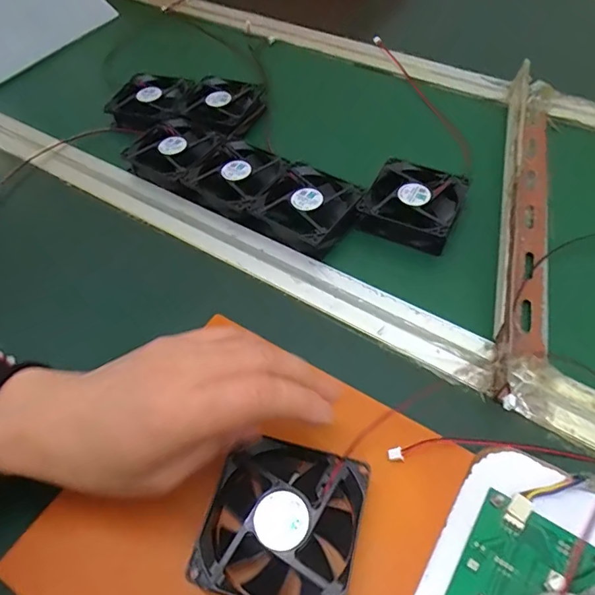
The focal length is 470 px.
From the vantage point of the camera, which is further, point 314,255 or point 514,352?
point 314,255

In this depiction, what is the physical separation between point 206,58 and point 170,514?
772 millimetres

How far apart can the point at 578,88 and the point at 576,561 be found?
93.5cm

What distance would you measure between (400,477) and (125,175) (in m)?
0.41

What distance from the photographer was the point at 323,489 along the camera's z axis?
0.26 m

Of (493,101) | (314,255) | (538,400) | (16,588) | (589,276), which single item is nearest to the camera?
(16,588)

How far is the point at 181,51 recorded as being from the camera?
764 millimetres

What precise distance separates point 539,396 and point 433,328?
8.5 centimetres

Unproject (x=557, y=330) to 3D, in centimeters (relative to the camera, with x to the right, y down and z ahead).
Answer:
(27.2, 3.5, 49.2)

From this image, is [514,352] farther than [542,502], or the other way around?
[514,352]

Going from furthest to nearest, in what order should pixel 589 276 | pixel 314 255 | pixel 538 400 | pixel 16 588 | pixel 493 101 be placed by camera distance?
pixel 493 101 > pixel 589 276 > pixel 314 255 > pixel 538 400 > pixel 16 588

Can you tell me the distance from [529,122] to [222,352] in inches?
17.30

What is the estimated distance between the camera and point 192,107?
0.52 m

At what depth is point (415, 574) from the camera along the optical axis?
0.834 ft

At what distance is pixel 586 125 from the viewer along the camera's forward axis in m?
0.49

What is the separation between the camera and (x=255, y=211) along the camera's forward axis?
42.1 cm

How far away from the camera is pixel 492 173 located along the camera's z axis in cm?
46.6

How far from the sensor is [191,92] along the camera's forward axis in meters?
0.54

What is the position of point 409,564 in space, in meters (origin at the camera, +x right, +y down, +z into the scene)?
(0.061, 0.146, 0.257)

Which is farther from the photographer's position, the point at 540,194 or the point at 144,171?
the point at 144,171

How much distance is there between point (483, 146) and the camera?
0.49 meters

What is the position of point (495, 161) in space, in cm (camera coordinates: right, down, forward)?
(20.1, -13.8, 47.5)
